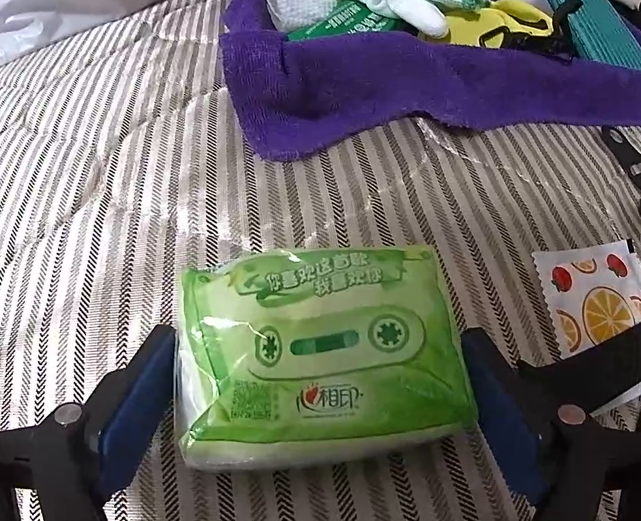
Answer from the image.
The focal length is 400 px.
**depth of the spot at (535, 404)**
approximately 74 mm

**depth of the spot at (593, 150)**
approximately 176 mm

**depth of the spot at (406, 341)**
approximately 92 mm

**depth of the spot at (143, 203)**
approximately 149 mm

**depth of the spot at (570, 10)**
approximately 150 mm

**depth of the spot at (61, 229)**
approximately 141 mm

**Find the real distance, not the image one, between the spot at (61, 229) and the spot at (535, 404).**
approximately 173 mm

